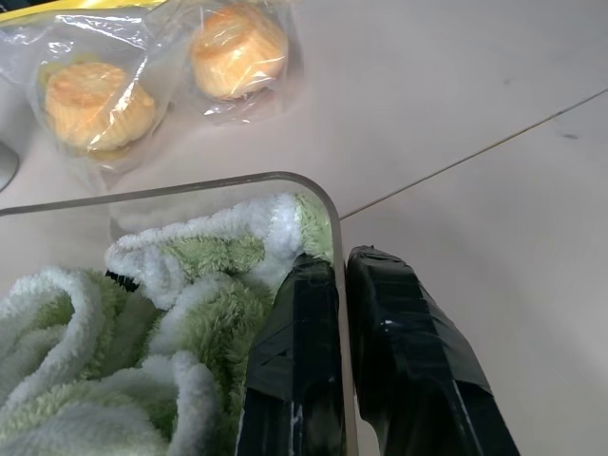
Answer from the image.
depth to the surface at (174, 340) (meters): 0.093
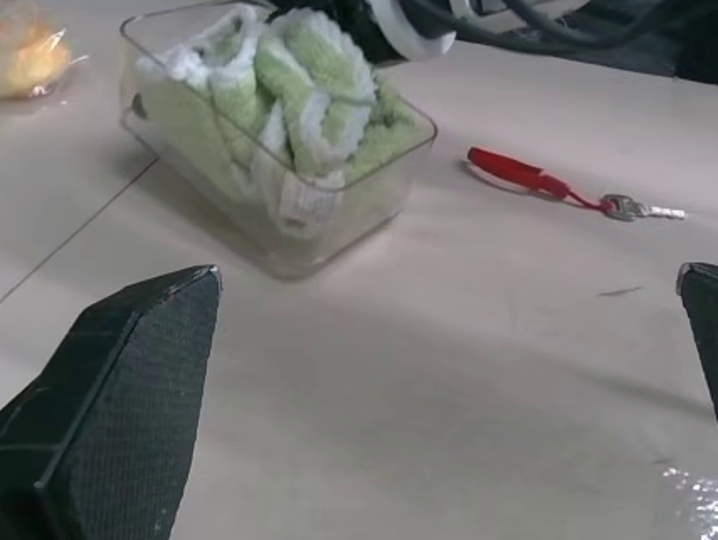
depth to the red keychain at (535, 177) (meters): 0.422
